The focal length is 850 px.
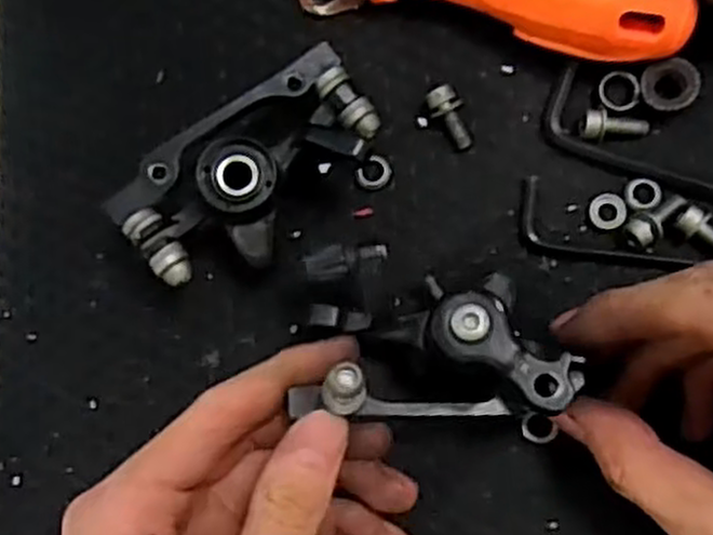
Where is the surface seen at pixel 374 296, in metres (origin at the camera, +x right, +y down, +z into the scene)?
(0.005, 0.009, 0.255)

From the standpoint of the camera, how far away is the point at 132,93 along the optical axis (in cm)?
29.5

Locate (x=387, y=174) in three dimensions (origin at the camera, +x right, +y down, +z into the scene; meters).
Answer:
(0.010, -0.031, 0.285)

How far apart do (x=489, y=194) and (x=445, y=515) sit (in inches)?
4.15

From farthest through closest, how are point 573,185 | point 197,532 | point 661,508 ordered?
point 573,185 > point 197,532 > point 661,508

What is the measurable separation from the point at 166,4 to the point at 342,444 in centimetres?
16.6

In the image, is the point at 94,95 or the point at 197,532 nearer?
the point at 197,532

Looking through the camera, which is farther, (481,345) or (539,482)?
(539,482)

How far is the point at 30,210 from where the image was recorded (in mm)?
295

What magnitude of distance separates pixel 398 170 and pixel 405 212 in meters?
0.015

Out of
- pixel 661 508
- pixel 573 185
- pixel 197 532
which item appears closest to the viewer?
pixel 661 508

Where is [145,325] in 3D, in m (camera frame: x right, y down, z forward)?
(-0.071, 0.020, 0.283)

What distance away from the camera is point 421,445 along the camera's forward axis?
270 millimetres

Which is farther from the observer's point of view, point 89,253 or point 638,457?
point 89,253

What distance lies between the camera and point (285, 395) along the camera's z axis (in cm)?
24.3

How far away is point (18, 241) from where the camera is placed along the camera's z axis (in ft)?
0.978

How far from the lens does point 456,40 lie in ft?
0.960

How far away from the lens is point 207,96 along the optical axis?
293 mm

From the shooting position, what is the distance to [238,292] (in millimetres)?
286

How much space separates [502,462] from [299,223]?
10.2 cm

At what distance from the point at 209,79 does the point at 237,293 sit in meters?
0.075

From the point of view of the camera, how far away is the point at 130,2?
300 millimetres

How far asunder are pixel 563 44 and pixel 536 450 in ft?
0.425
